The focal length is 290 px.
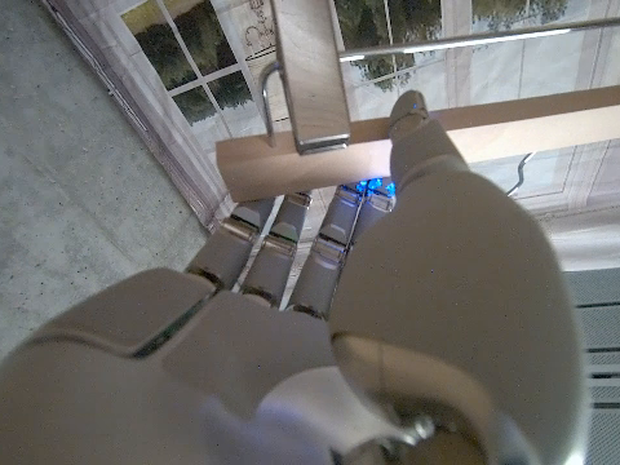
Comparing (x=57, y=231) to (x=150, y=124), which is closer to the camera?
(x=57, y=231)

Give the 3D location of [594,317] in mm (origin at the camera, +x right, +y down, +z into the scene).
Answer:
(1210, 331, 1130)

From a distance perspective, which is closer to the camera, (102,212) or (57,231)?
(57,231)

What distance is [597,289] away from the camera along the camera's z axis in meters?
1.186

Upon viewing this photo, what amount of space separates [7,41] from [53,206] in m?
0.252

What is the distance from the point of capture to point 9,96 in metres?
0.511

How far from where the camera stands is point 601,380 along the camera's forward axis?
1.004 meters

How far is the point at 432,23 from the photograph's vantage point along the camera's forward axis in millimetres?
438

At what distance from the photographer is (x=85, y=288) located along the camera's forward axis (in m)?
0.573

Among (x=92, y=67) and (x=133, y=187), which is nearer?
(x=92, y=67)

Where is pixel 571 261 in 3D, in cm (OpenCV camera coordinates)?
(63.9, 6.5, 65.8)

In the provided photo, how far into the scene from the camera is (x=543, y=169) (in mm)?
538

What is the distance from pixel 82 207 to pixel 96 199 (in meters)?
0.033

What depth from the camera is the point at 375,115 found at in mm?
541

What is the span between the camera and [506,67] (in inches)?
17.74

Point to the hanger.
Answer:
(491, 129)

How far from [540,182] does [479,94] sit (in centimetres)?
22.8

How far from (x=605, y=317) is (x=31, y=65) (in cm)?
191.6
